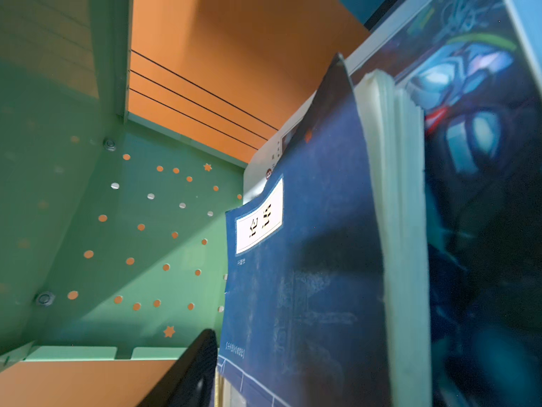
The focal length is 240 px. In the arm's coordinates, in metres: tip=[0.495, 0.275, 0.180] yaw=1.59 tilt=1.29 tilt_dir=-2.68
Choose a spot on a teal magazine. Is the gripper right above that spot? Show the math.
Teal magazine: at (489, 184)
Going straight down, the gripper lands at: (296, 342)
Error right in the image ≈ 0.076 m
Error up in the image ≈ 0.039 m
Image right, in the arm's axes = (cos(yaw), sin(yaw)) = (cos(1.59), sin(1.59)) = (-0.019, 1.000)
Image up, in the arm's axes = (-sin(yaw), cos(yaw)) = (-1.000, -0.019)
Move = error right * image right + error up * image up = 0.076 * (-0.019, 1.000) + 0.039 * (-1.000, -0.019) = (-0.040, 0.075) m
New position = tip + move = (0.495, 0.275) + (-0.040, 0.075) = (0.455, 0.350) m
Distance to move = sqrt((-0.040)^2 + 0.075^2) = 0.085 m
Lined up (within 0.02 m)? 0.085 >= 0.02, so no
